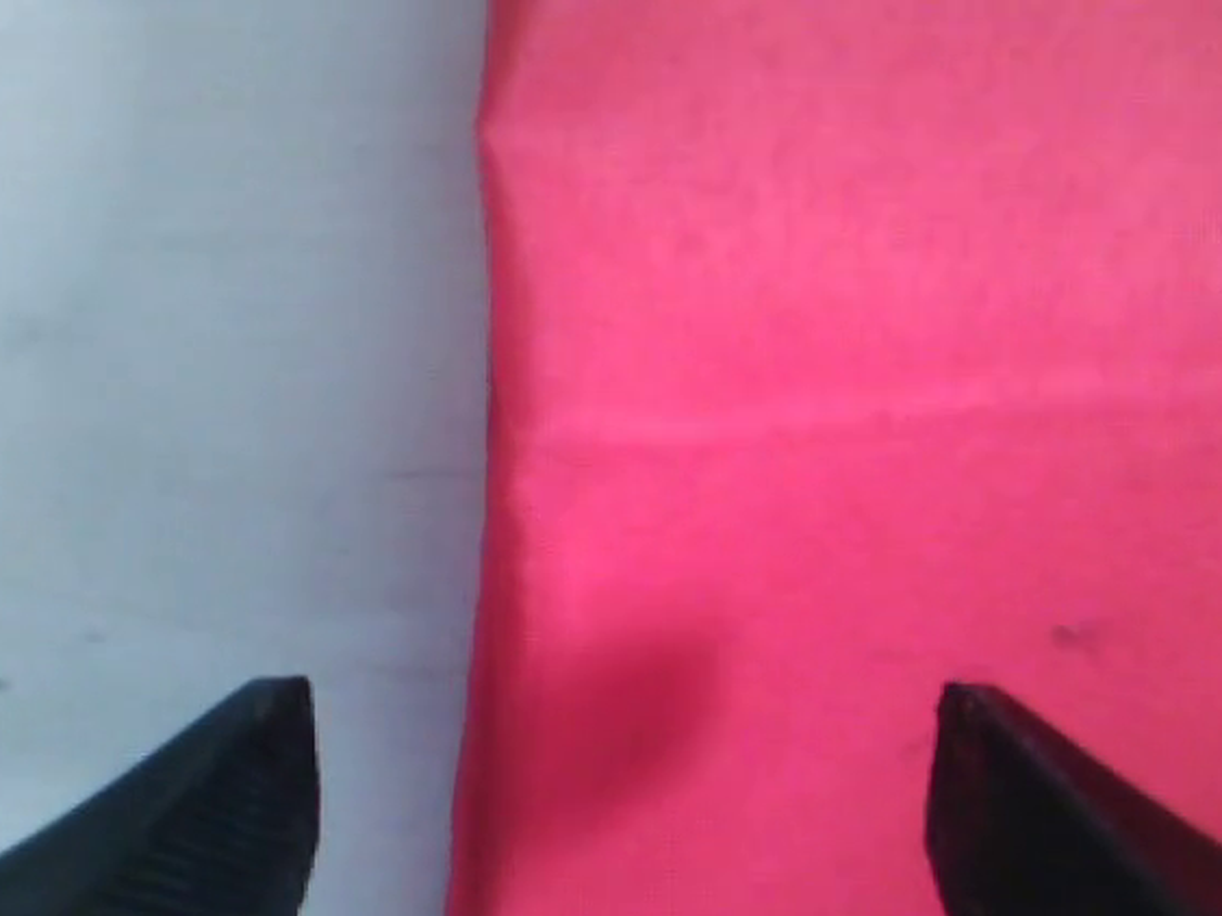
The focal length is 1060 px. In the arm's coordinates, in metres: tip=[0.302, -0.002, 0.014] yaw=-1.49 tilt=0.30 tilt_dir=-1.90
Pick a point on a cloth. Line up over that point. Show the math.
Cloth: pixel (910, 435)
Where the gripper would land: (590, 644)
Offset right in the image ≈ 0.043 m
Offset up in the image ≈ 0.025 m
Image right, in the arm's axes = (cos(yaw), sin(yaw)) = (cos(-1.49), sin(-1.49)) = (0.081, -0.997)
Image up, in the arm's axes = (-sin(yaw), cos(yaw)) = (0.997, 0.081)
Move = offset right × image right + offset up × image up = 0.043 × (0.081, -0.997) + 0.025 × (0.997, 0.081) = (0.028, -0.041) m
Goal = tip + move = (0.302, -0.002) + (0.028, -0.041) = (0.330, -0.043) m
Length of the move = √(0.028² + (-0.041)²) = 0.050 m
Lined up before moving (within 0.02 m)? 0.050 ≥ 0.02, so no
